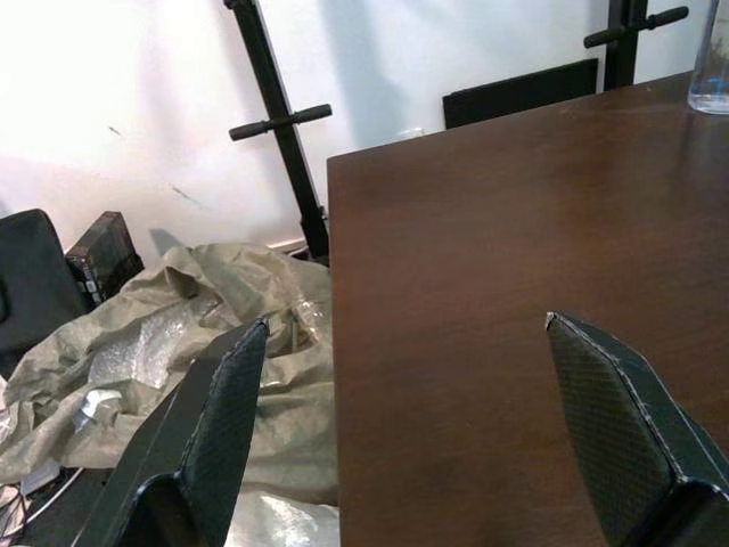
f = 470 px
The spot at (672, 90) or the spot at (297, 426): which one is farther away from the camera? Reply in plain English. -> The spot at (297, 426) lies farther out.
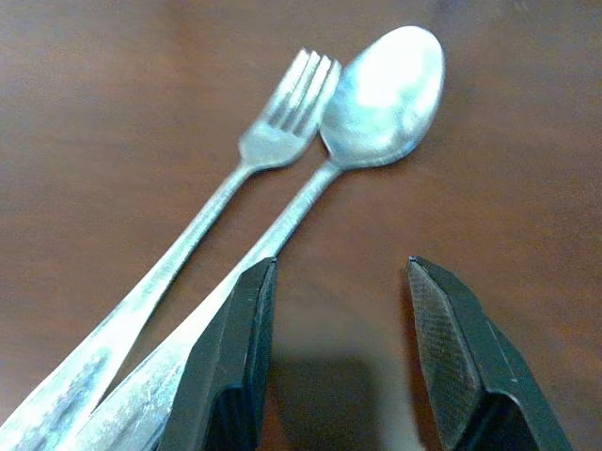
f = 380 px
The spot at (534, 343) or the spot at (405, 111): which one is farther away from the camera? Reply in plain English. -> The spot at (405, 111) lies farther out.
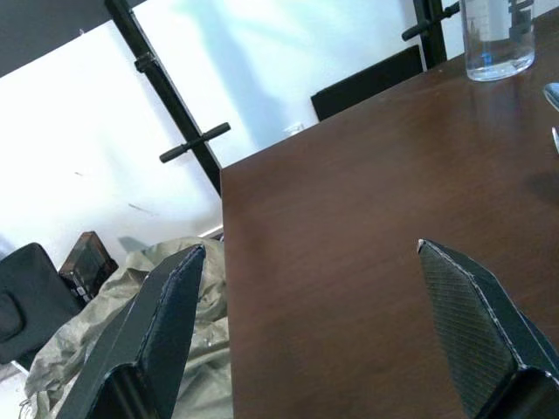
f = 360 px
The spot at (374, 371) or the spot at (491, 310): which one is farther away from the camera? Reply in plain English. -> The spot at (374, 371) lies farther out.
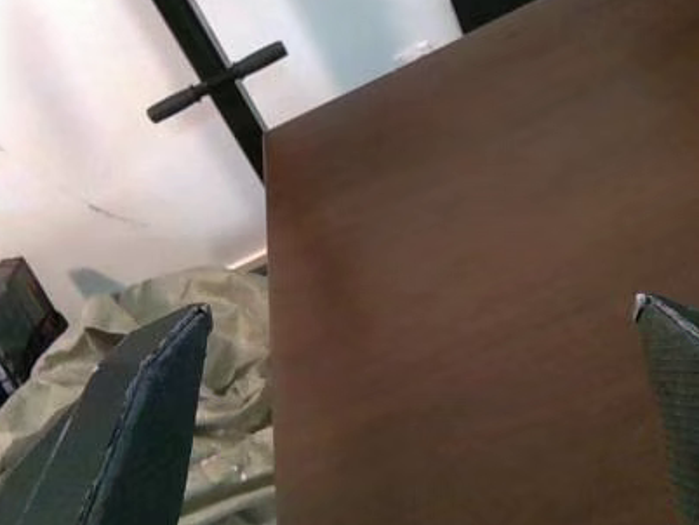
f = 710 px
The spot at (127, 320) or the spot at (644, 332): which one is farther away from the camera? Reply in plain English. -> The spot at (127, 320) lies farther out.
